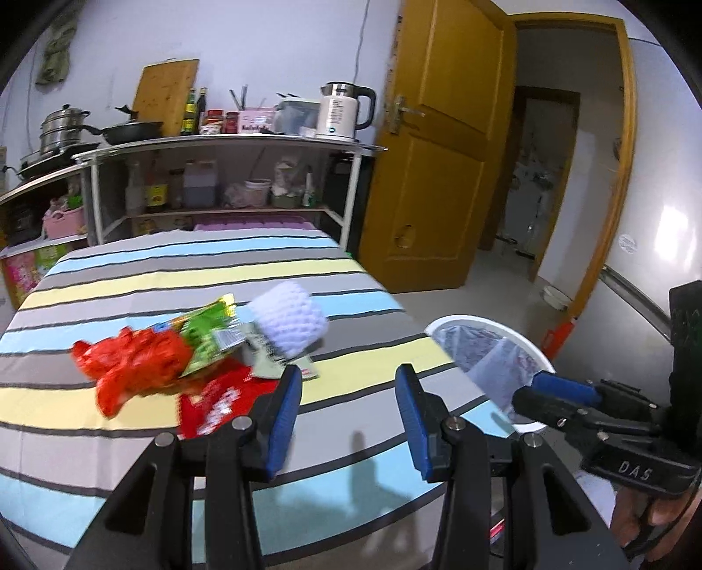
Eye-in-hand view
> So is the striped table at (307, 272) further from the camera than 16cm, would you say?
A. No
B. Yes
B
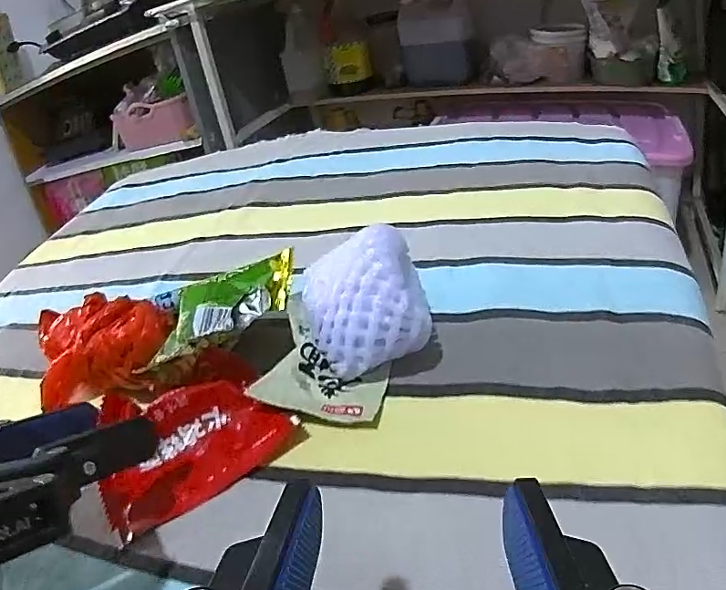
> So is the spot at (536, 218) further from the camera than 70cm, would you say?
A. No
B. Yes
A
